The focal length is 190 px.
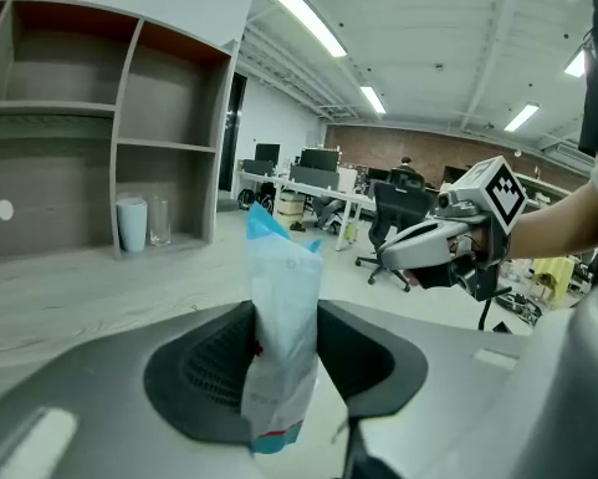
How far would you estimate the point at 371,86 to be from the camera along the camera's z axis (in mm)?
2393

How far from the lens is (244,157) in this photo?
11.467 ft

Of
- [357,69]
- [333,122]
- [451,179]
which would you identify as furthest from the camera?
[333,122]

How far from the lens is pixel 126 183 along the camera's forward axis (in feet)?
1.217

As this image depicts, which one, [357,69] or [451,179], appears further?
[451,179]

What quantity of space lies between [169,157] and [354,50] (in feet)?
10.282

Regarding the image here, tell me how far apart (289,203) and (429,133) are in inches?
148.31

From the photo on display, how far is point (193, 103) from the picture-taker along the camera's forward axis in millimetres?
417

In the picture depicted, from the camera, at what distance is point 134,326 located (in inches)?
8.75

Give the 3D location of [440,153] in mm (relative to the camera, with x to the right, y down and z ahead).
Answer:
(3304, -1839, 3475)

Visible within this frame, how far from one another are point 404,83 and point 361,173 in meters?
2.130

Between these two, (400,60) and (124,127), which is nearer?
(124,127)

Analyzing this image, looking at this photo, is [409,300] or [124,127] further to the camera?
[409,300]

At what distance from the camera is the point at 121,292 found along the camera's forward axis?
0.869 feet

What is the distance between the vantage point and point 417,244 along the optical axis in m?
0.195

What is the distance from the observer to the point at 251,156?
3612mm

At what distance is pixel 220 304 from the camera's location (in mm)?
327

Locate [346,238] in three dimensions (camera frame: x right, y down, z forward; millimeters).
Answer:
(756, -12, 2977)

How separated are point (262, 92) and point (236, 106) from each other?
712 millimetres

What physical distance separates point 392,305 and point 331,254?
1005 millimetres

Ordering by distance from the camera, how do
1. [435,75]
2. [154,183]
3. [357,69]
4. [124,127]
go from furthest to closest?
[357,69] > [435,75] > [154,183] > [124,127]

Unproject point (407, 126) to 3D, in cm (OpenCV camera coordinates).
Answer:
(266.2, -261.0, 366.7)

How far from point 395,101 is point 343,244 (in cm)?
337.2
